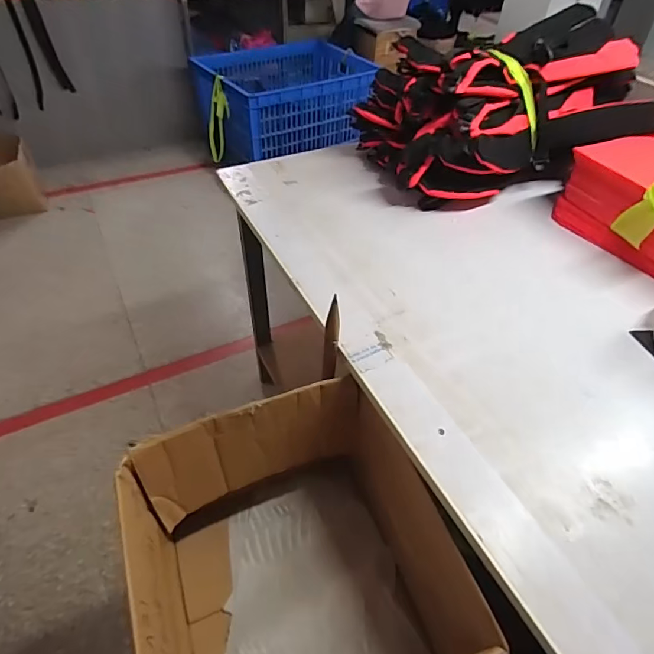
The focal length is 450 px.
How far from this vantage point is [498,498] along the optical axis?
52.1 centimetres

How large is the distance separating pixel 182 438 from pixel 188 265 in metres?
1.760

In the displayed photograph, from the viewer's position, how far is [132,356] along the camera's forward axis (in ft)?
5.225

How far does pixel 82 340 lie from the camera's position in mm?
1609

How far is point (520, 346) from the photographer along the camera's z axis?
0.678m

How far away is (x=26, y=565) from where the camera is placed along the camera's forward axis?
112.1 centimetres

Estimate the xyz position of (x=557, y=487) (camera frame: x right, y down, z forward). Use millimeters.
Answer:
(274, 191, 532)

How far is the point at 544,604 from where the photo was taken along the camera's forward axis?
444mm

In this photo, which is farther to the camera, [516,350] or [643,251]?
[643,251]

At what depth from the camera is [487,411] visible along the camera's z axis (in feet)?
1.990

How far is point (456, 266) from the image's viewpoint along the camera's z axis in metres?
0.827

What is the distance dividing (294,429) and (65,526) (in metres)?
0.905

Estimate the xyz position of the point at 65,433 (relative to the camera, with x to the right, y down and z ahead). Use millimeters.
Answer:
(-791, 324, 1401)

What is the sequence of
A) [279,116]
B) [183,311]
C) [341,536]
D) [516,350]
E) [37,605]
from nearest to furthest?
[516,350]
[341,536]
[37,605]
[183,311]
[279,116]

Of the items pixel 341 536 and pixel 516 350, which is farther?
pixel 341 536

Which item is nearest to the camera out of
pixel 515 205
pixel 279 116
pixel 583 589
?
pixel 583 589

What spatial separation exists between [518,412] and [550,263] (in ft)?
1.146

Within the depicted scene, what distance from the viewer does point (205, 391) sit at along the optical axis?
4.937 feet

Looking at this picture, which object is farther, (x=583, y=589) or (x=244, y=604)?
(x=244, y=604)

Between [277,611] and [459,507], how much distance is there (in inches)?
14.54

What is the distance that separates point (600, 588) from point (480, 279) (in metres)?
0.487

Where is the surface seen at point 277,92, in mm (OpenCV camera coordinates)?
(-235, -1131, 2191)

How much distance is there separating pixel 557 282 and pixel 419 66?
20.69 inches
